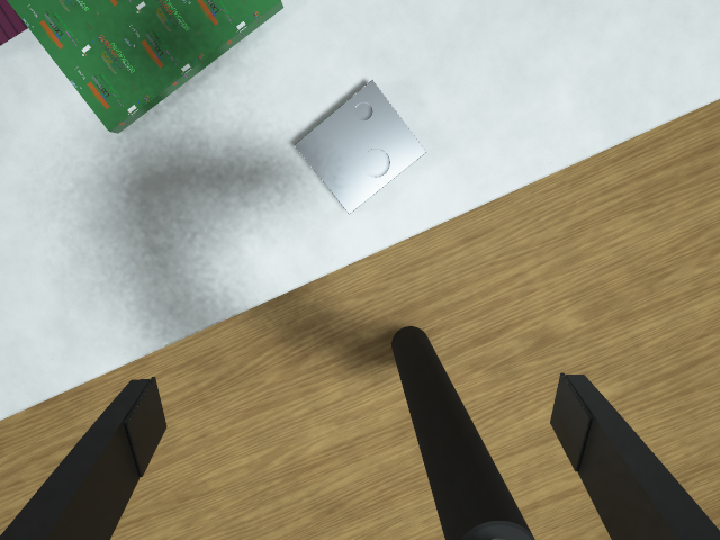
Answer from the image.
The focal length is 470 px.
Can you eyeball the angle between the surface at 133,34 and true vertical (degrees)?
90°.
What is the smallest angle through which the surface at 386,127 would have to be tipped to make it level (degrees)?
0°.
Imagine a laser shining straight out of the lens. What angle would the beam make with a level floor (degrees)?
79°.
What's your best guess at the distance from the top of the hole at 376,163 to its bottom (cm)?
0.5 cm.
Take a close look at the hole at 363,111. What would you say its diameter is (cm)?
1.5 cm.
